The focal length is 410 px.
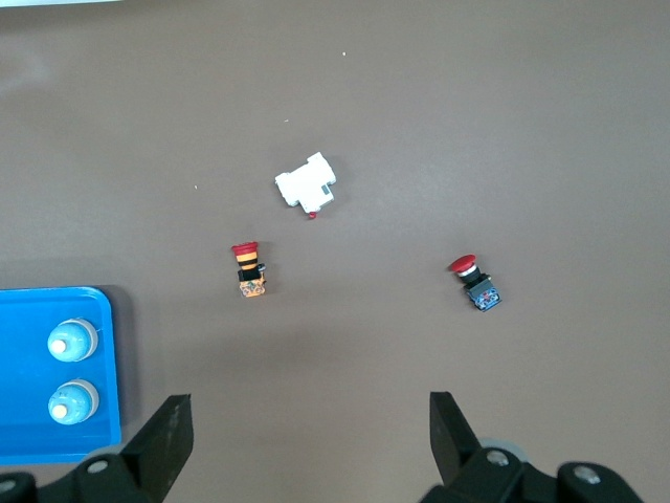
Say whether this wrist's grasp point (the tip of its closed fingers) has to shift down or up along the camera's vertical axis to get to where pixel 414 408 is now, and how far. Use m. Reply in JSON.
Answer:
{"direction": "down", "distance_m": 0.174}

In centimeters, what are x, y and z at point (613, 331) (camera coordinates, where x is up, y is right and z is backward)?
(-11.6, 40.9, -59.4)

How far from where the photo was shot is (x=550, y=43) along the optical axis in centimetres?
57.4

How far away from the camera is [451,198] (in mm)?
592

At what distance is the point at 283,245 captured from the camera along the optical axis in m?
0.60

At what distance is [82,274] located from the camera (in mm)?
614

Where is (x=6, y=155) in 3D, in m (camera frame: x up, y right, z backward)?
(0.148, -0.501, -0.608)

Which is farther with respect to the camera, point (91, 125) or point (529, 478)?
point (91, 125)

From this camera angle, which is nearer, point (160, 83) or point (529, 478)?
point (529, 478)

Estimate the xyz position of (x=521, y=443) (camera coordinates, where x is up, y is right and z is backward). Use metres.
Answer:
(-0.288, 0.279, -0.608)

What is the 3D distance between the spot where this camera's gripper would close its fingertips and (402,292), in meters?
0.45

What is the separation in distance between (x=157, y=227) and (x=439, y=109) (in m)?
0.45

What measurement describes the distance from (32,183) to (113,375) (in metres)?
0.32

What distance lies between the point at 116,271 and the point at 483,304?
54.5cm

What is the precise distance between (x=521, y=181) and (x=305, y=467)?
53.9 cm

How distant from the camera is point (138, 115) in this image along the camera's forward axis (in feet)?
1.96

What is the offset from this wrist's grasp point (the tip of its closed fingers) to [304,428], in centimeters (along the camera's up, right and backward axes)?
(-20.7, -4.0, -45.3)

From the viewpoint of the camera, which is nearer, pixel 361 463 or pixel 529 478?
pixel 529 478

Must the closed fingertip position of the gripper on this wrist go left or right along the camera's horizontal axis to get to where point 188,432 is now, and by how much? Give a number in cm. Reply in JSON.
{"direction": "left", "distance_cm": 4.3}

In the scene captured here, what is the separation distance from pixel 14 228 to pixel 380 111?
0.58 metres

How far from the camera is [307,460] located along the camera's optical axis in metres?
0.62

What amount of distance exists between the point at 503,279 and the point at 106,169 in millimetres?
614

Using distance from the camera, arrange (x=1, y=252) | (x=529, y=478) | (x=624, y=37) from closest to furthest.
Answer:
(x=529, y=478), (x=624, y=37), (x=1, y=252)

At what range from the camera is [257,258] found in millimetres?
583

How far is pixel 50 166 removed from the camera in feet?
1.99

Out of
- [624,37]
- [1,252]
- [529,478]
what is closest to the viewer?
[529,478]

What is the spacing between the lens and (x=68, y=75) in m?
0.60
